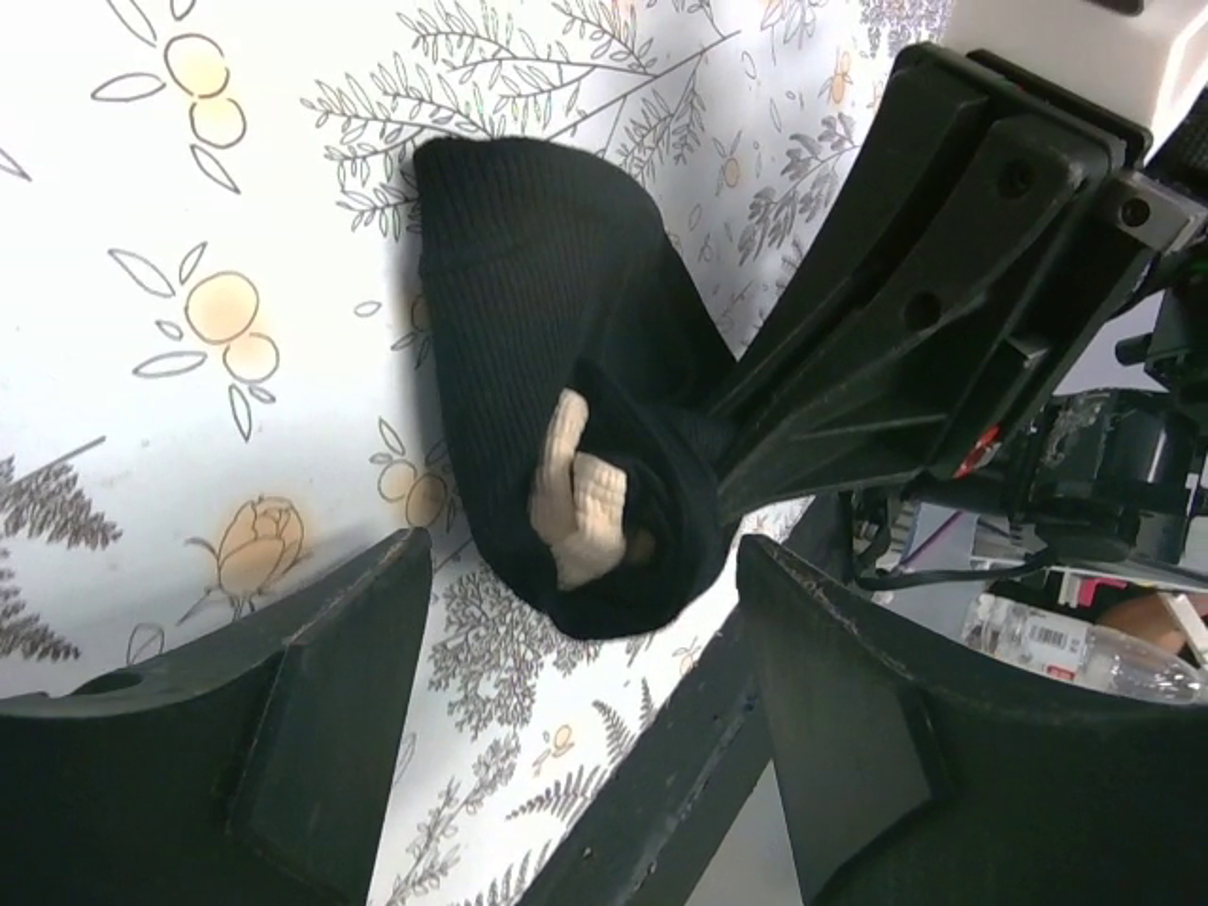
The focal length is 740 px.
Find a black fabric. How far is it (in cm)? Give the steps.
Location: (559, 287)
Endpoints: (550, 143), (625, 634)
Span in the image = sqrt((625 - 550)^2 + (634 - 143)^2) = 497 px
Actual span ≈ 10.7 cm
Distance from the camera = focal length * actual span / span in the image = 740 * 10.7 / 497 = 15.9 cm
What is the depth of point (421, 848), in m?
0.19
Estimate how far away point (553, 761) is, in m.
0.23
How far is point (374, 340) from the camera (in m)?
0.15
